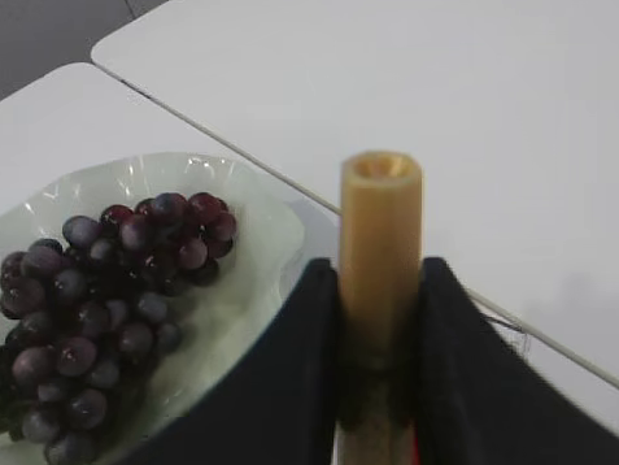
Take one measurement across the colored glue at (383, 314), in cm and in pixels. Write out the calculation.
Physical size ≈ 1.1 cm
Edges: (343, 314), (412, 314)
Apparent size = 412 − 343 = 69 px
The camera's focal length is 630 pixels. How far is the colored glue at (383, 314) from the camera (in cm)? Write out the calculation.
Distance from the camera = focal length × physical size ÷ apparent size = 630 × 1.1 ÷ 69 = 10.0 cm
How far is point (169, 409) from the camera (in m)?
0.35
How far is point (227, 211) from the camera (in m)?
0.39
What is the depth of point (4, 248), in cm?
39.4
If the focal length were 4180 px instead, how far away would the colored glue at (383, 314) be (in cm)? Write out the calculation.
Distance from the camera = focal length × physical size ÷ apparent size = 4180 × 1.1 ÷ 69 = 66.6 cm
